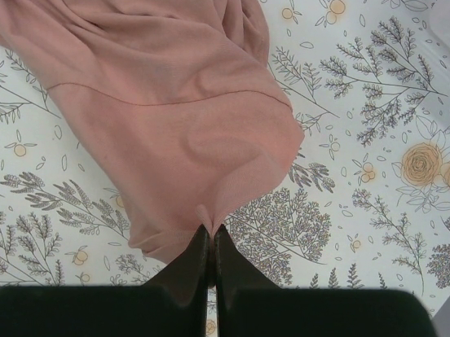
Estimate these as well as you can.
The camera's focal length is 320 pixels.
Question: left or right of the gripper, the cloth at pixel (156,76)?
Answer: Left.

